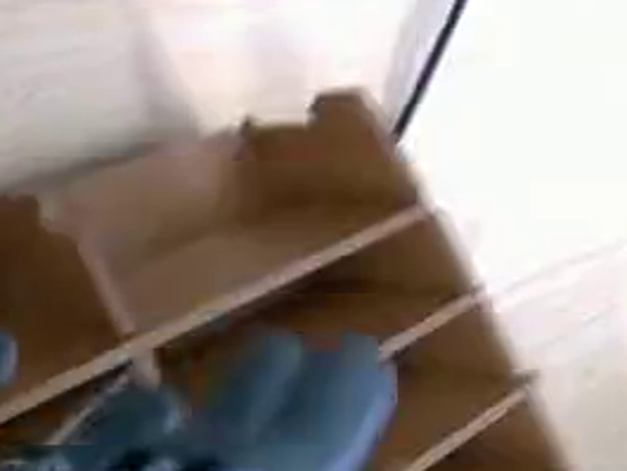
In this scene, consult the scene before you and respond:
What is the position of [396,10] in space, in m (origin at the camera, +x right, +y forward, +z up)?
(0.028, 0.376, 0.080)

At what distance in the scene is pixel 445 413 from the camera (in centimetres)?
27.0

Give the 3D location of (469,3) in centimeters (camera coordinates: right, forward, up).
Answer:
(5.7, 40.2, 8.8)

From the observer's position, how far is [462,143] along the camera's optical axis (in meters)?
0.402

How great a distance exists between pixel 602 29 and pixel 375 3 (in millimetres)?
145

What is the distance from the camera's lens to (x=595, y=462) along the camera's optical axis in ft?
1.640

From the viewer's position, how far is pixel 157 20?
0.985ft

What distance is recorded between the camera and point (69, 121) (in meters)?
0.281

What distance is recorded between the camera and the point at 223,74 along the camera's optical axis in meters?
0.321

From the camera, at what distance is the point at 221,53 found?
12.58 inches

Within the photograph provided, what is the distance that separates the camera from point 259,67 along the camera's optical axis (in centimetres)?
33.1

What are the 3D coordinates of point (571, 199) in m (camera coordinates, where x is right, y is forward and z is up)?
(0.107, 0.462, 0.015)

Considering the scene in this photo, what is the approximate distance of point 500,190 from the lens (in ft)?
1.388
